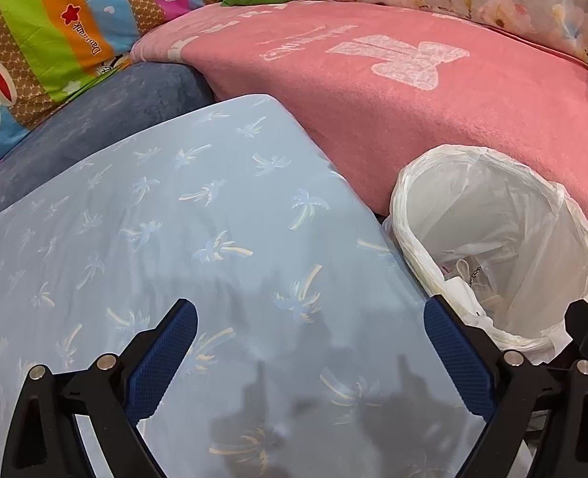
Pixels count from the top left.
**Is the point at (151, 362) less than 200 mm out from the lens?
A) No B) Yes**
B)

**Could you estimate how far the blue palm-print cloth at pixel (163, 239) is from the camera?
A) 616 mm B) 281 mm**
B)

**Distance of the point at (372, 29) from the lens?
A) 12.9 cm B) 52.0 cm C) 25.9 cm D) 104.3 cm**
B)

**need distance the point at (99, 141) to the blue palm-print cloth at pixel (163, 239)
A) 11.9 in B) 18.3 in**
B)

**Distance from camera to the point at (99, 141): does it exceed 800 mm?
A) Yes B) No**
B)

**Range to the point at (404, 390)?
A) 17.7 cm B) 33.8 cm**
A)

